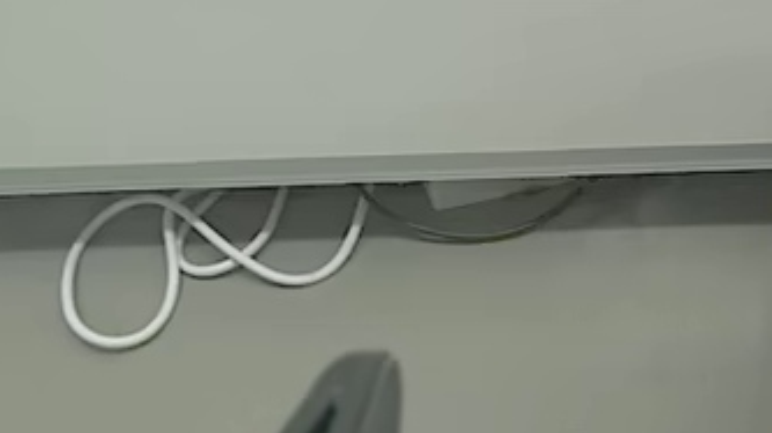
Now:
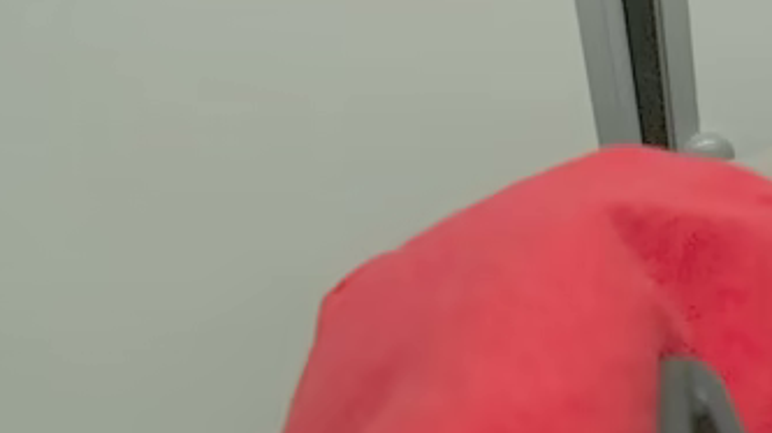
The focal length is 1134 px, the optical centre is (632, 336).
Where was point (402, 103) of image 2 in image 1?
out of view
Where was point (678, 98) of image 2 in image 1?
out of view
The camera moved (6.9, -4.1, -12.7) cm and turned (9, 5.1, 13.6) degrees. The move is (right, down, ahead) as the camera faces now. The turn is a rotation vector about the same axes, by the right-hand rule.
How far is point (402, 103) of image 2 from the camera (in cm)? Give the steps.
In image 1: out of view, so can't triangulate
Estimated depth ≈ 72.4 cm
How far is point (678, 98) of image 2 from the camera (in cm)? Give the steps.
In image 1: out of view, so can't triangulate
Estimated depth ≈ 77.5 cm
